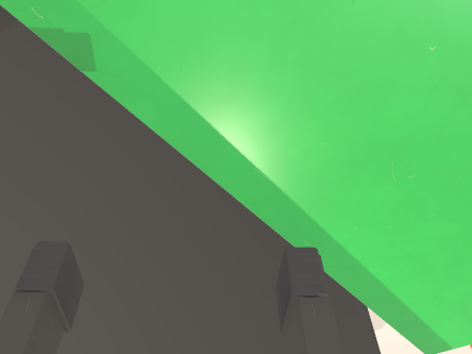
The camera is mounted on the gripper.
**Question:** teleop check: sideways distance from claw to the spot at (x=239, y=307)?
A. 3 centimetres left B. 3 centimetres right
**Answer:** B. 3 centimetres right

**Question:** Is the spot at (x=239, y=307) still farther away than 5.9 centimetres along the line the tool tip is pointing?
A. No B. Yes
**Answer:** B. Yes

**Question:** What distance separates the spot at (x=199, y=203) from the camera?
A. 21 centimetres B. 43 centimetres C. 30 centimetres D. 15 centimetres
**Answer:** B. 43 centimetres

